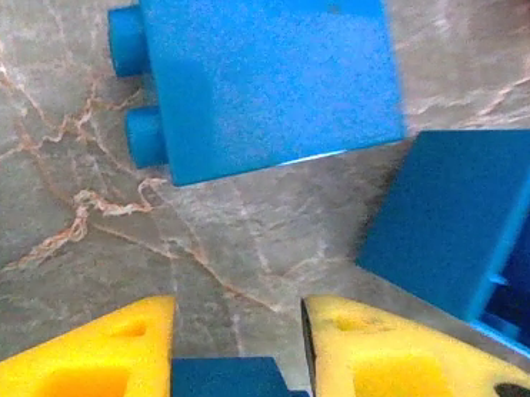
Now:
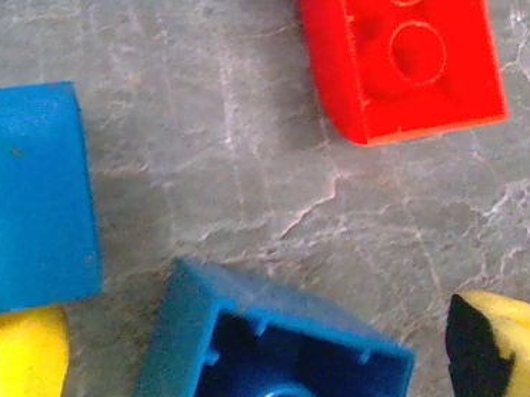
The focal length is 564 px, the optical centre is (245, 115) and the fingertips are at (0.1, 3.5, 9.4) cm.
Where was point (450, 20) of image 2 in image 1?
out of view
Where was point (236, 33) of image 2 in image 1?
out of view
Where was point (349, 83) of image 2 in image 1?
out of view
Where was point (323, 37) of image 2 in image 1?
out of view
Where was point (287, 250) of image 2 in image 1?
[493, 126]
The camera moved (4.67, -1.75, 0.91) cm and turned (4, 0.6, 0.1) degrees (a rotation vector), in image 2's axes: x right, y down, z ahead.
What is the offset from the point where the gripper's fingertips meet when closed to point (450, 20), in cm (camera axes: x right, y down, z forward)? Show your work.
In image 1: out of view, so can't triangulate
Depth by eye ≈ 11.5 cm
Right of the camera = (x - centre x) × depth / focal length = (450 - 245) × 11.5 / 564 = 4.2 cm
Down from the camera = (y - centre y) × depth / focal length = (20 - 115) × 11.5 / 564 = -1.9 cm
Offset = (right, down, depth) - fingertips = (4.2, -1.9, 11.5) - (0.1, 3.5, 9.4) = (4.1, -5.4, 2.1) cm
Would the fingertips close on that exact spot? no
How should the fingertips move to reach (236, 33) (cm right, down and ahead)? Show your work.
In image 1: out of view, so can't triangulate
Depth by eye ≈ 12.3 cm
Right of the camera = (x - centre x) × depth / focal length = (236 - 245) × 12.3 / 564 = -0.2 cm
Down from the camera = (y - centre y) × depth / focal length = (33 - 115) × 12.3 / 564 = -1.8 cm
Offset = (right, down, depth) - fingertips = (-0.2, -1.8, 12.3) - (0.1, 3.5, 9.4) = (-0.3, -5.3, 2.9) cm
Would the fingertips close on that exact spot? no
